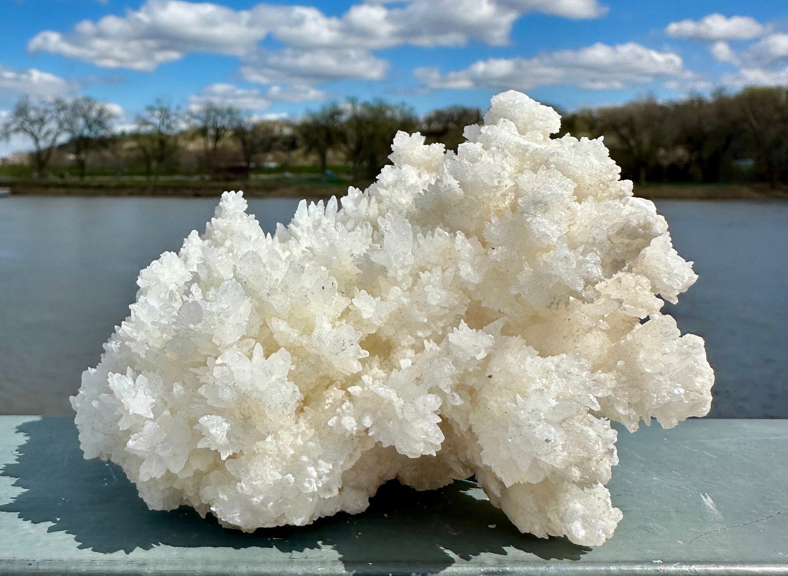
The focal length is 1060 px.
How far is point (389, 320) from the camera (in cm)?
22.6
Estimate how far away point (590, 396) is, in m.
0.213
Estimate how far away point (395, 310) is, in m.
0.224
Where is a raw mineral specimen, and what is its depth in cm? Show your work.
Location: (407, 342)
Endpoints: (76, 413), (696, 276)
Apparent size = √((696 − 76)² + (413 − 276)²) = 635 px
Actual size ≈ 13.3 cm
Depth = focal length × actual size / apparent size = 1060 × 13.3 / 635 = 22.2 cm
